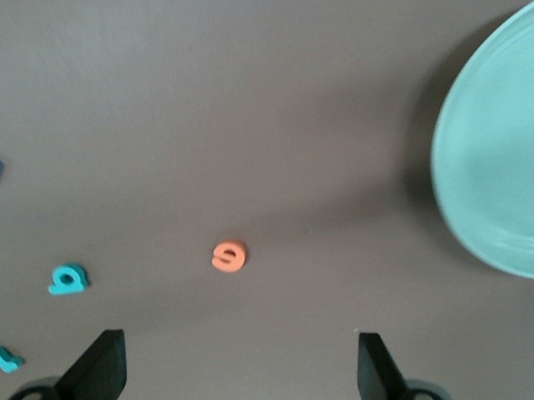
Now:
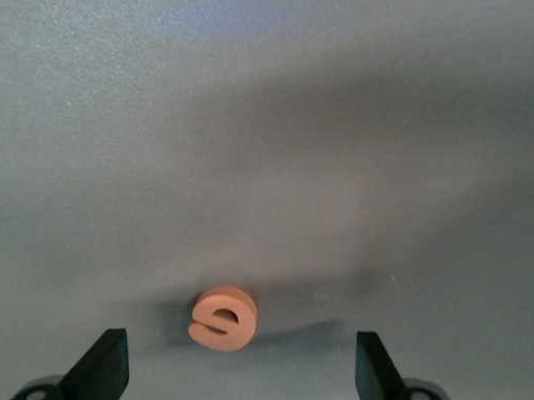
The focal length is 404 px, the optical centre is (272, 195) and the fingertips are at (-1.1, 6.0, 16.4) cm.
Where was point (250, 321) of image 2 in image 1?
[242, 255]
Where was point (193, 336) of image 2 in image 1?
[214, 264]
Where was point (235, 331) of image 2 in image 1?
[235, 261]
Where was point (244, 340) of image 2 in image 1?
[239, 265]
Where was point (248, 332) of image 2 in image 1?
[241, 261]
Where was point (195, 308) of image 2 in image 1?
[214, 250]
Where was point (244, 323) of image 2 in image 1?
[238, 256]
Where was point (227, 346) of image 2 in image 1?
[231, 268]
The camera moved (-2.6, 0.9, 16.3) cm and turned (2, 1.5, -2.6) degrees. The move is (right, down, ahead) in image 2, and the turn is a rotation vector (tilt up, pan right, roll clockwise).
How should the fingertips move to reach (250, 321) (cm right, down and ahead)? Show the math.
Match in image 1: (242, 255)
Lens distortion: small
With the camera's turn undone = (242, 255) rotated by (-2, -1.5, 2.6) degrees = (228, 268)
Parallax in y = 268 - 321 = -53 px
Pixels from centre = 268 - 195 = 73 px
Depth = (focal length * move down - pixels from centre * move ahead) / parallax = (404 * 0.9 - 73 * 16.3) / (-53) = (363.6 - 1189.9) / (-53) = -826.3 / (-53) = 15.6 cm
Right of the camera = (x - centre x) * depth / focal length = (250 - 272) * 15.6 / 404 = -0.8 cm
Down from the camera = (y - centre y) * depth / focal length = (321 - 195) * 15.6 / 404 = 4.9 cm
From the fingertips = (right, down, depth) - fingertips = (-0.8, 4.9, 15.6) - (-1.1, 6.0, 16.4) = (0.3, -1.1, -0.8) cm
Between the fingers? maybe
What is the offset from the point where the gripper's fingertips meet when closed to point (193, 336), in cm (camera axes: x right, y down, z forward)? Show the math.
Match in image 1: (214, 264)
Lens distortion: small
With the camera's turn undone = (214, 264) rotated by (-2, -1.5, 2.6) degrees = (199, 276)
Parallax in y = 276 - 336 = -60 px
Pixels from centre = 276 - 195 = 81 px
Depth = (focal length * move down - pixels from centre * move ahead) / parallax = (404 * 0.9 - 81 * 16.3) / (-60) = (363.6 - 1320.3) / (-60) = -956.7 / (-60) = 15.9 cm
Right of the camera = (x - centre x) * depth / focal length = (193 - 272) * 15.9 / 404 = -3.1 cm
Down from the camera = (y - centre y) * depth / focal length = (336 - 195) * 15.9 / 404 = 5.5 cm
From the fingertips = (right, down, depth) - fingertips = (-3.1, 5.5, 15.9) - (-1.1, 6.0, 16.4) = (-2.0, -0.5, -0.5) cm
Between the fingers? maybe
